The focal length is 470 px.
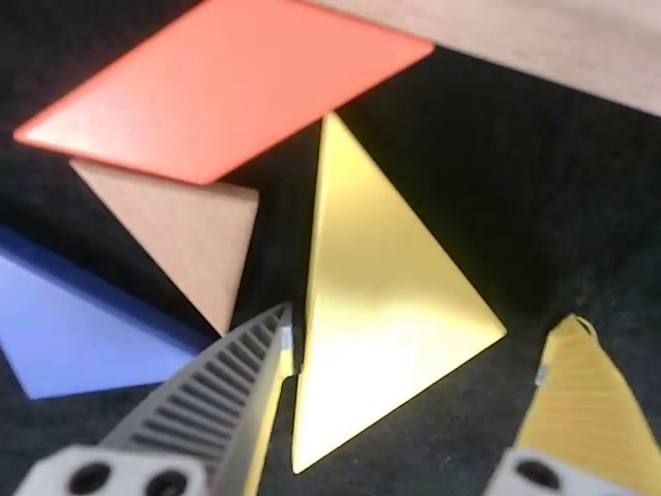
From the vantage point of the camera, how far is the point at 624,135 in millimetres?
105

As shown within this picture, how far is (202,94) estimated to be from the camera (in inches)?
3.54

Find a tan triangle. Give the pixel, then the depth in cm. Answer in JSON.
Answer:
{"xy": [181, 233], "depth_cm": 10.3}

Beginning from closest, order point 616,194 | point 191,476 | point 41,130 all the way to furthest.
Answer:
point 191,476 → point 41,130 → point 616,194

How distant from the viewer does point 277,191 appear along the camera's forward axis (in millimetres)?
108

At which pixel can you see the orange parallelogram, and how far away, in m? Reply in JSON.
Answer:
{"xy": [227, 88], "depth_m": 0.090}

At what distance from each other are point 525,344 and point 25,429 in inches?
5.57

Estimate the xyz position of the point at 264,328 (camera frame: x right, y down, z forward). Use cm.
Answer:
(-1.3, 2.0, 11.2)

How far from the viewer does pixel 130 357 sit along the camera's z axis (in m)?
0.115

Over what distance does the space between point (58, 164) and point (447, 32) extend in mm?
84

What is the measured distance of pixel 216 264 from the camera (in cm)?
10.6

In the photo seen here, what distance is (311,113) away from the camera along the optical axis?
0.093 metres

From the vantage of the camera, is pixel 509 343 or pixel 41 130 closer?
pixel 41 130

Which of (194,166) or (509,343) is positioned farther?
(509,343)

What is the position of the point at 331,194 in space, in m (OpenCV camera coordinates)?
(0.003, -0.011, 0.104)

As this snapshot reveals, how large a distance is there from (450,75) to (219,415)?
0.081 metres

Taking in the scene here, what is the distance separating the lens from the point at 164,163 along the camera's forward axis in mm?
96

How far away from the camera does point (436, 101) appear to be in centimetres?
9.9

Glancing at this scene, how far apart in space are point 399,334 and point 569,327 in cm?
4.5
